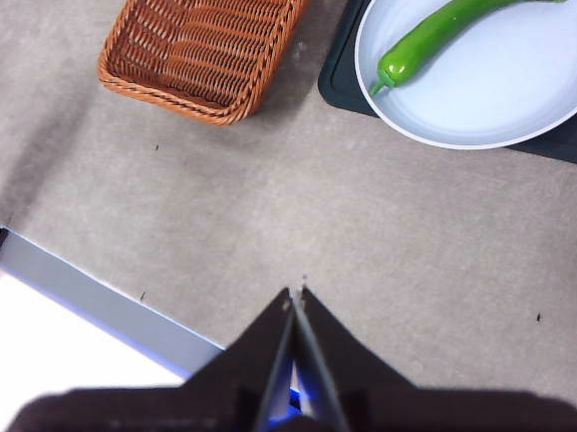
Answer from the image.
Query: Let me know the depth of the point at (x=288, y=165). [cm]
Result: Around 43.2 cm.
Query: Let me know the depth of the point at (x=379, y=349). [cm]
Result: Around 36.3 cm.
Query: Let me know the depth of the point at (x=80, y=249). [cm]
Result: Around 50.3 cm.
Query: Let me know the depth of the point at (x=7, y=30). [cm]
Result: Around 64.8 cm.
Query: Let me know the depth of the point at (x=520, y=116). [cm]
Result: Around 35.9 cm.
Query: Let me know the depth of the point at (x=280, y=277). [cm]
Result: Around 40.9 cm.
